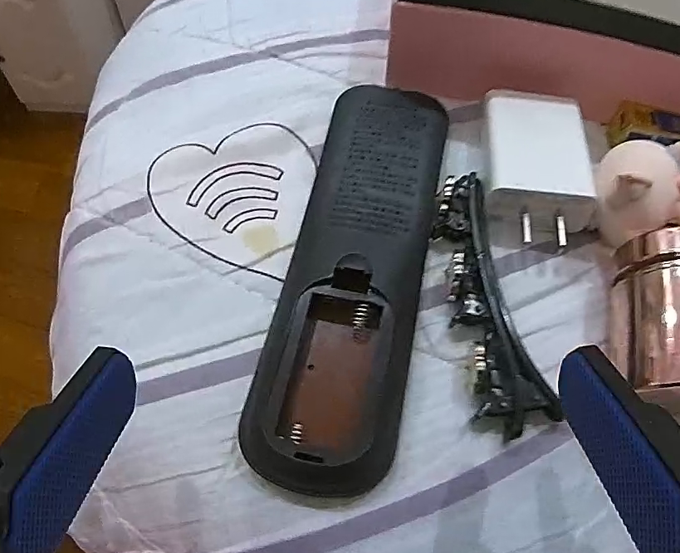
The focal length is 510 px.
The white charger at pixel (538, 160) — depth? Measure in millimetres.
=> 167 mm
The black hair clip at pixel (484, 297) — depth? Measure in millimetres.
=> 160 mm
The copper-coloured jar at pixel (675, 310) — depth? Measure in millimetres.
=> 130 mm
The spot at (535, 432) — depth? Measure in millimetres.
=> 147 mm
